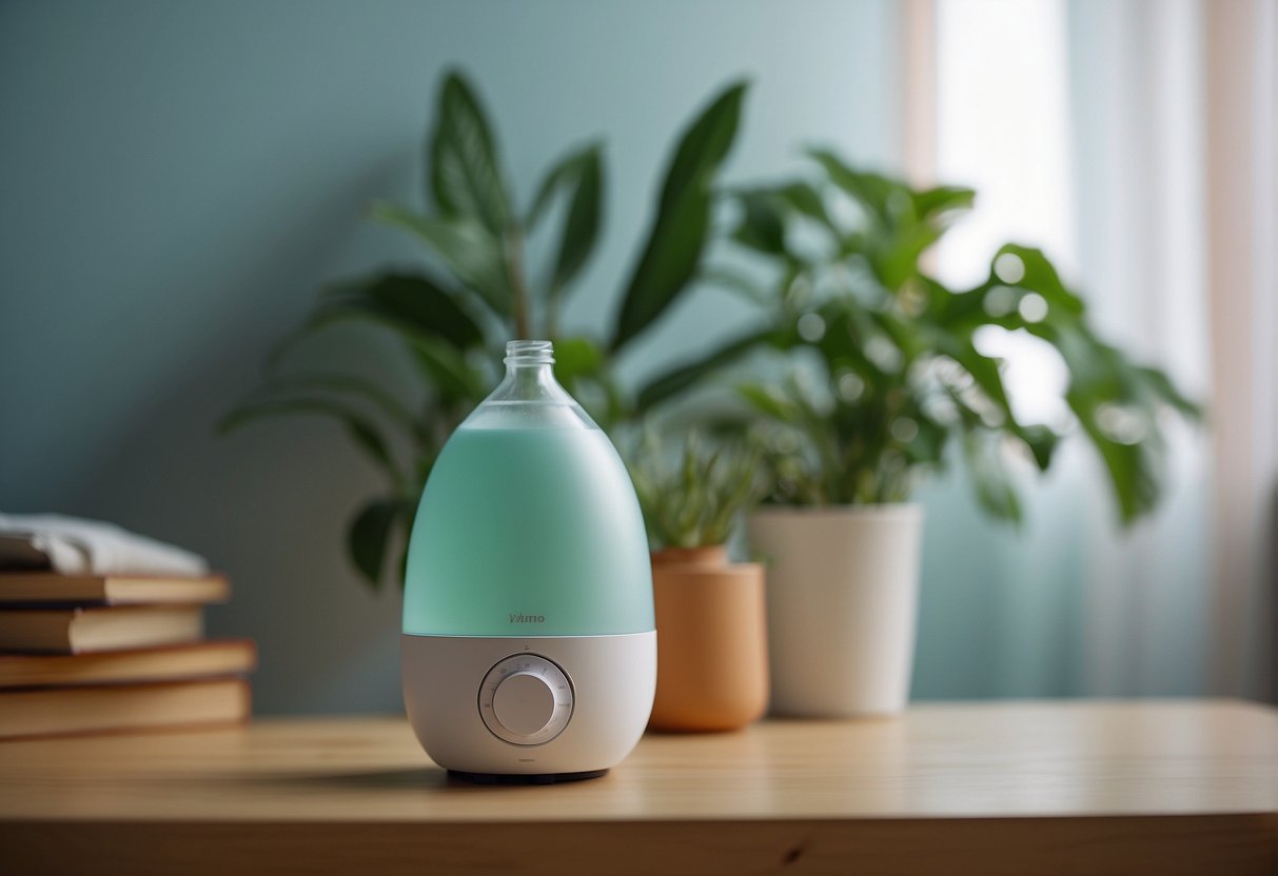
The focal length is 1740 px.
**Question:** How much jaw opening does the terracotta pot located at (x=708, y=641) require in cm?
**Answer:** Approximately 7.2 centimetres

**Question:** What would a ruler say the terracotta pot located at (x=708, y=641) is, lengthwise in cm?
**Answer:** Approximately 11.9 centimetres

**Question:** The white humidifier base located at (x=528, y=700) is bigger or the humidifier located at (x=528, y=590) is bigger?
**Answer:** The humidifier

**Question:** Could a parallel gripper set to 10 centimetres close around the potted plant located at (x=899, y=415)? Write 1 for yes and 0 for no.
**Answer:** 0

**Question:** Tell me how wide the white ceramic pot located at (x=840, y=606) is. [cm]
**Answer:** Approximately 10.5 centimetres

